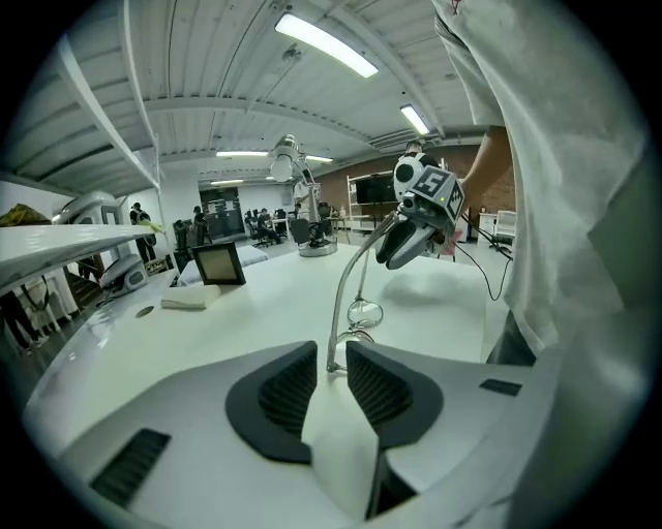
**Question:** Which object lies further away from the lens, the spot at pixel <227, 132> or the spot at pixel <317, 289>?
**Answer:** The spot at pixel <227, 132>.

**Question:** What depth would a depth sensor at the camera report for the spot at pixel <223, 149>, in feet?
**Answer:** 9.7 ft.

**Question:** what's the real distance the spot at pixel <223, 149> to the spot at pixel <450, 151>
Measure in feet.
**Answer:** 19.2 ft.

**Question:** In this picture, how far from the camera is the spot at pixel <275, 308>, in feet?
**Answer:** 0.9 ft.

